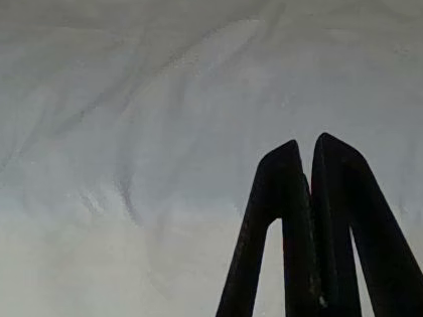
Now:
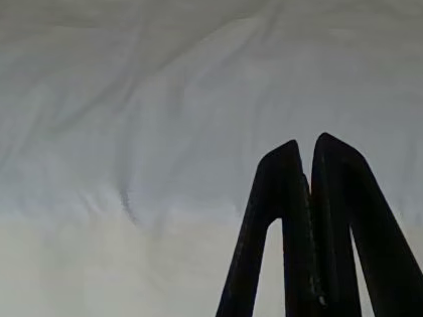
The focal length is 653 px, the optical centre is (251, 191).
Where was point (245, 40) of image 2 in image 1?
[246, 41]
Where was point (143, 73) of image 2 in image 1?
[144, 74]
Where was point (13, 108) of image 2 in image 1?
[15, 108]
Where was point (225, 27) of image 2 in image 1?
[226, 28]
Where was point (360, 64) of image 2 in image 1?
[360, 65]
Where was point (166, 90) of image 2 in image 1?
[167, 90]
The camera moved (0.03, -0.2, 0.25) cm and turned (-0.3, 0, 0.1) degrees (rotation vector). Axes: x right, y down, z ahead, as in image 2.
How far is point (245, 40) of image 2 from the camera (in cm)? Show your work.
Same point in image 1: (246, 41)
Lens distortion: small
Without the rotation = (246, 41) rotated by (0.3, 0, -0.1) degrees = (246, 37)
Shift in y = 37 - 40 = -3 px, too small to triangulate
Depth ~ 43.5 cm
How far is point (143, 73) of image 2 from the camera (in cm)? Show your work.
Same point in image 1: (144, 74)
Lens distortion: small
Without the rotation = (144, 74) rotated by (0.3, 0, -0.1) degrees = (144, 71)
Shift in y = 71 - 73 = -2 px, too small to triangulate
Depth ~ 42.1 cm
